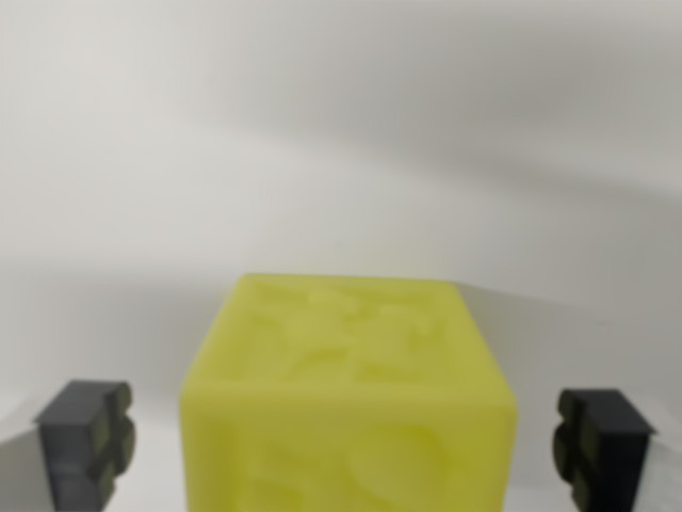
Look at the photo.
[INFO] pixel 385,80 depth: 11.6 centimetres.
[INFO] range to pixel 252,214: 12.5 centimetres.
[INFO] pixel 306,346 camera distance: 9.8 centimetres.
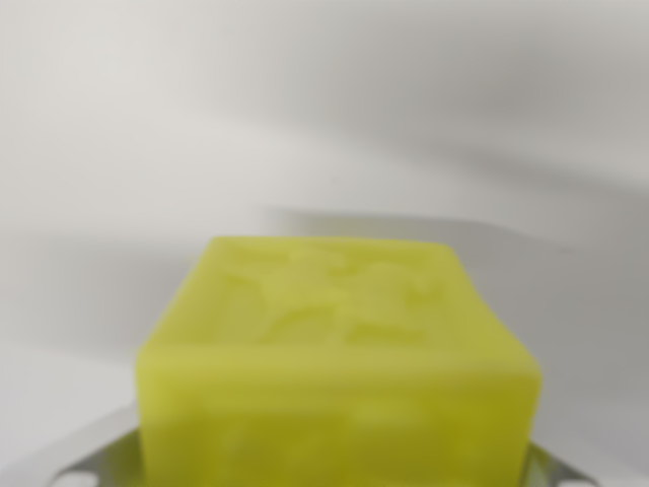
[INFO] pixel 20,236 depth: 14.4 centimetres.
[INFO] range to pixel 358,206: 13.9 centimetres.
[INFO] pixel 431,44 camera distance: 12.7 centimetres.
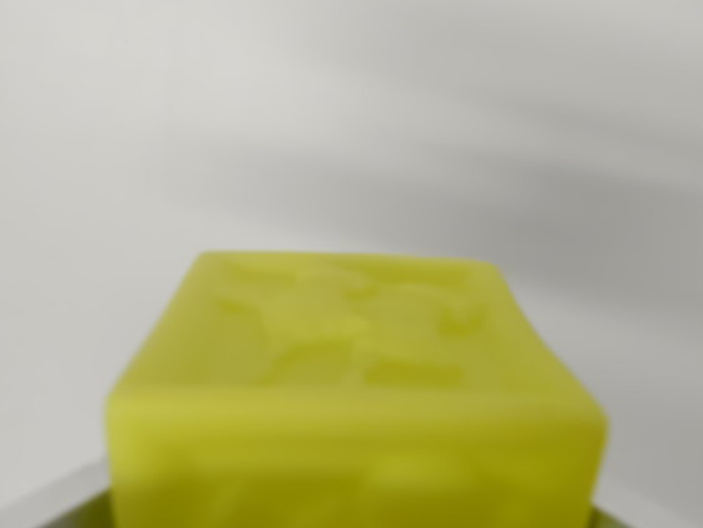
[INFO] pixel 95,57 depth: 33.4 centimetres.
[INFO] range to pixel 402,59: 32.8 centimetres.
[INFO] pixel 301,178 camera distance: 34.9 centimetres.
